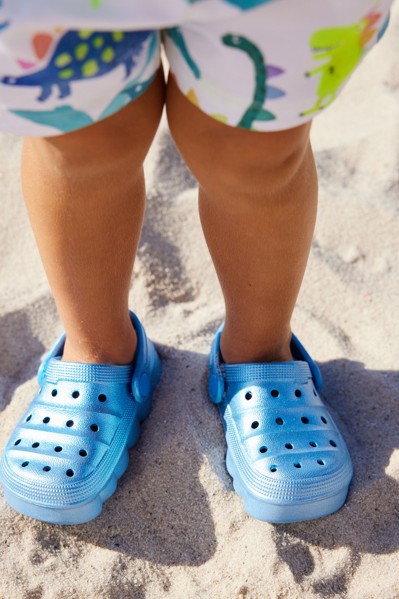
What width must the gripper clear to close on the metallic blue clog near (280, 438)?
Around 0.071 meters.
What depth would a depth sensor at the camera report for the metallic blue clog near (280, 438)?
Around 0.424 meters.
